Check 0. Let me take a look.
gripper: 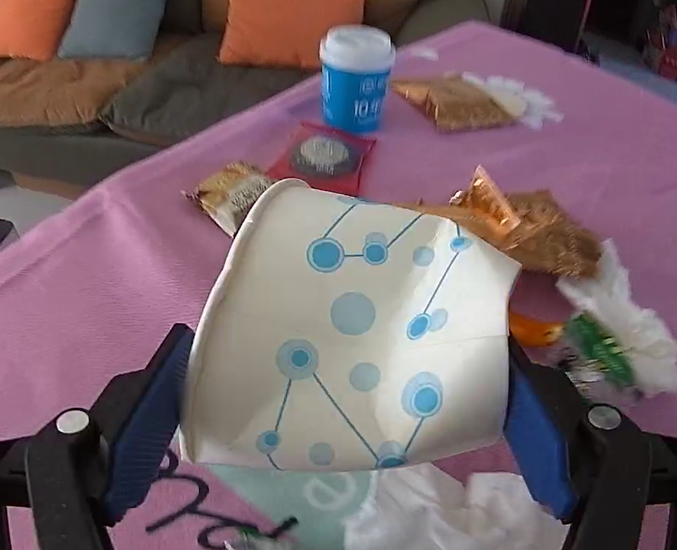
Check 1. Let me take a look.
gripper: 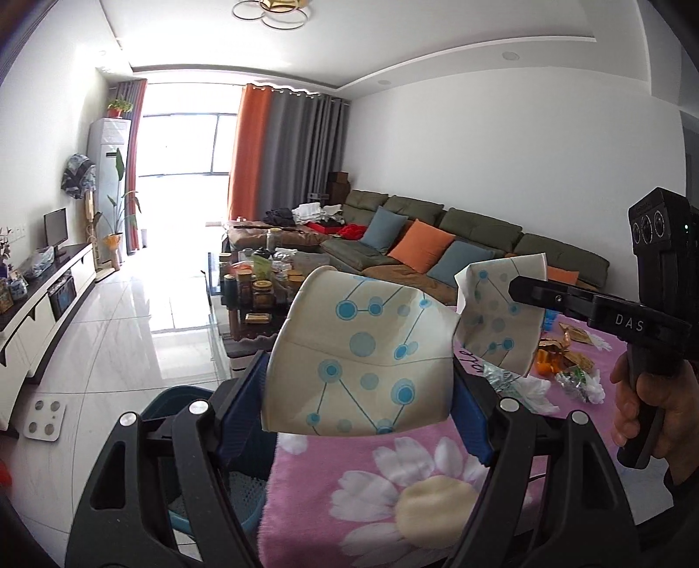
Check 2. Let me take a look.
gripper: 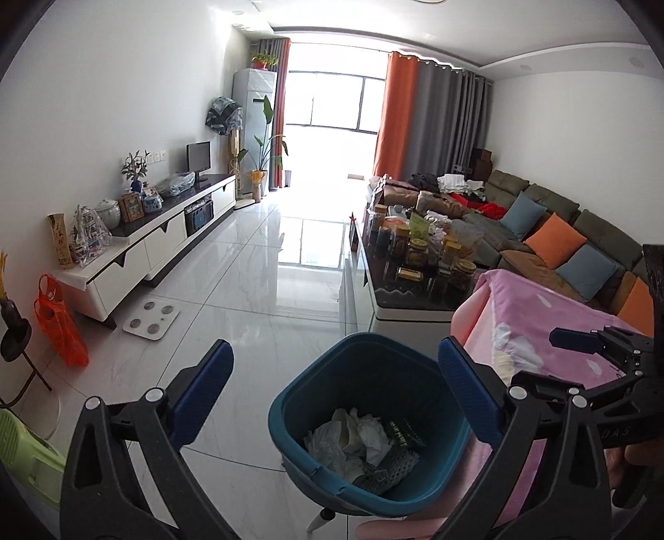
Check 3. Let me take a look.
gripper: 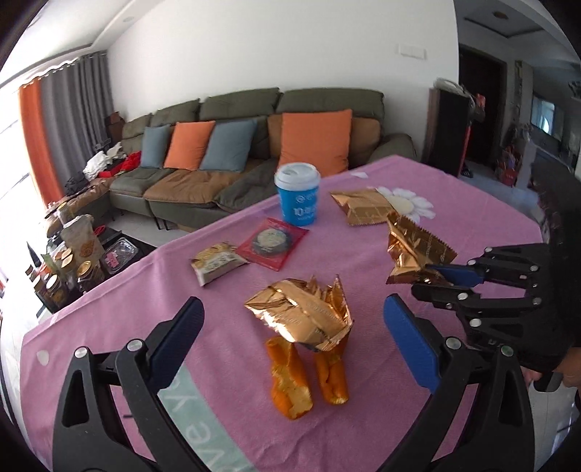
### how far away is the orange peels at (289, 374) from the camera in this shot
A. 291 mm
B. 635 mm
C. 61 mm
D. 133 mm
D.

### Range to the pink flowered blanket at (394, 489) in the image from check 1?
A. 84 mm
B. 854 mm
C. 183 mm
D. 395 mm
C.

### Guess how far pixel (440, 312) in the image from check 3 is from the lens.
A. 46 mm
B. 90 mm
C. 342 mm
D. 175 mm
D.

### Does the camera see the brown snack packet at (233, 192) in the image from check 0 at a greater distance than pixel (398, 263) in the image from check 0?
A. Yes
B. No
A.

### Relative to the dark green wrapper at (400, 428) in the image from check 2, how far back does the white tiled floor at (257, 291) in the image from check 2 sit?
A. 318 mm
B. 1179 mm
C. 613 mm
B.

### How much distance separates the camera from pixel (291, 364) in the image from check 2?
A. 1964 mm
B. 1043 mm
B.

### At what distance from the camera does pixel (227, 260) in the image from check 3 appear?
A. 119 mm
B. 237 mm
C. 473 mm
B.

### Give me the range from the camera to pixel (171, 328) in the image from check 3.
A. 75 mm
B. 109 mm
A.

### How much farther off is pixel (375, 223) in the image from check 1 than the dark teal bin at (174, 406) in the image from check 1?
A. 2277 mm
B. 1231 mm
A.

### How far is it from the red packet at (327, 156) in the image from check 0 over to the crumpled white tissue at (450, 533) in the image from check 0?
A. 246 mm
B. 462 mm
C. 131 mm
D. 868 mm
A.

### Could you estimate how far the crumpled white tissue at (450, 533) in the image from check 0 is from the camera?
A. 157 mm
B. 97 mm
A.

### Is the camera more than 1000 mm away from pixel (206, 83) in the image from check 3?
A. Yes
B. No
A.

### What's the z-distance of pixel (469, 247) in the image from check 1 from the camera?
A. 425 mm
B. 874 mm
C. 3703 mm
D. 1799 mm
D.

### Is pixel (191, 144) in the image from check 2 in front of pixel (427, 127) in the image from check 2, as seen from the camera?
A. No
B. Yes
B.

